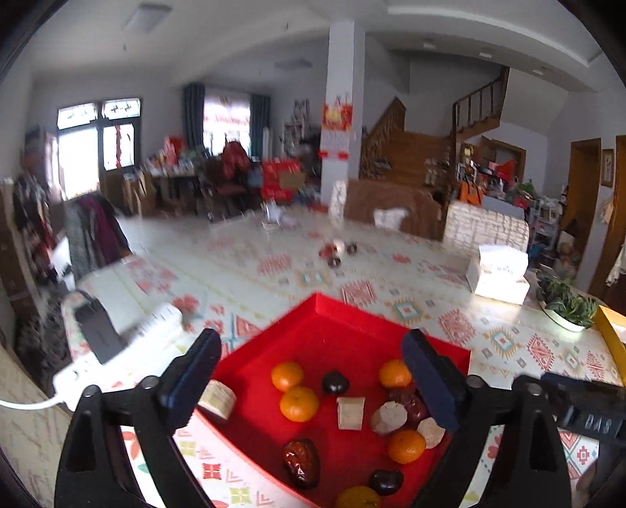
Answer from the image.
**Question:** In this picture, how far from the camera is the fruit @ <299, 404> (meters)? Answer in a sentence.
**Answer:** The range from the camera to the fruit @ <299, 404> is 0.187 m.

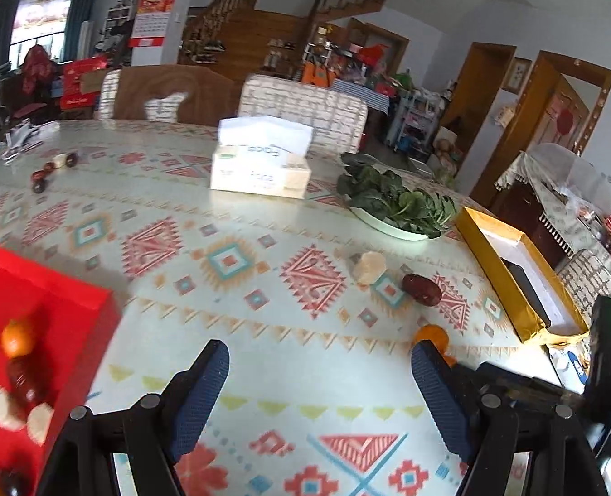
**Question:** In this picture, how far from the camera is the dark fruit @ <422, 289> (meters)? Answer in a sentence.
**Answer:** The range from the camera to the dark fruit @ <422, 289> is 0.298 m.

